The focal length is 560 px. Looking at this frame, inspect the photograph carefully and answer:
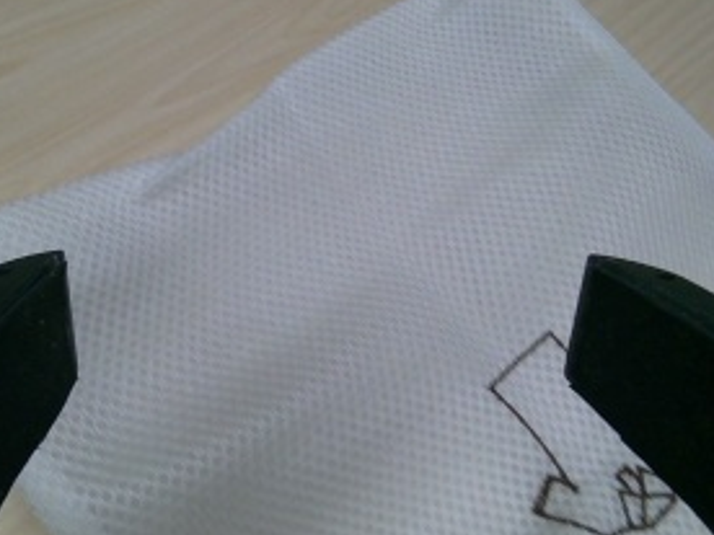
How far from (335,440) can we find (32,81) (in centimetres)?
19.8

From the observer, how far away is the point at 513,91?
27.8 cm

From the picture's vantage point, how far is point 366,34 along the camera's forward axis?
278 mm

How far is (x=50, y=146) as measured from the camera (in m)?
0.22

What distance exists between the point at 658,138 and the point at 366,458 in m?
0.21

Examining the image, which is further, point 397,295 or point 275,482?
point 397,295

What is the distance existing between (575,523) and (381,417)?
0.07 m

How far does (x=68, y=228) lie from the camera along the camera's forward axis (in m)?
0.20

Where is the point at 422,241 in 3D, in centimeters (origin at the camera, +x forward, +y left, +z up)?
(23.1, -2.5, 1.0)

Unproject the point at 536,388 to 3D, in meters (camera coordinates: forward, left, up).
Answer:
(0.209, -0.063, -0.043)

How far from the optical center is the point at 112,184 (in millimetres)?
214

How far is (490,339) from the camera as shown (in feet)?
0.71

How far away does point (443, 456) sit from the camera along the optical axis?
0.634 ft

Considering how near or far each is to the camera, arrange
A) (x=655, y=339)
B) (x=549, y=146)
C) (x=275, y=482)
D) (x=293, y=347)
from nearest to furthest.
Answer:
(x=655, y=339) → (x=275, y=482) → (x=293, y=347) → (x=549, y=146)

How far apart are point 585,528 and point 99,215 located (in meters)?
0.20

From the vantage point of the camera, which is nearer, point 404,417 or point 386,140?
point 404,417

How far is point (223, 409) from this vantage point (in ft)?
0.61

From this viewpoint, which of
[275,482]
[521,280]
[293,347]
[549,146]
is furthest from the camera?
[549,146]

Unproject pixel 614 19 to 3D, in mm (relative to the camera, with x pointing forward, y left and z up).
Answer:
(316, -133, 131)

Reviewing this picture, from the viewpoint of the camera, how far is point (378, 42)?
27.7 cm

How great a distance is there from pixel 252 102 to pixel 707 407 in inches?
8.35

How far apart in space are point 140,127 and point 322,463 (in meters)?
0.15

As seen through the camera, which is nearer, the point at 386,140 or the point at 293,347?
the point at 293,347
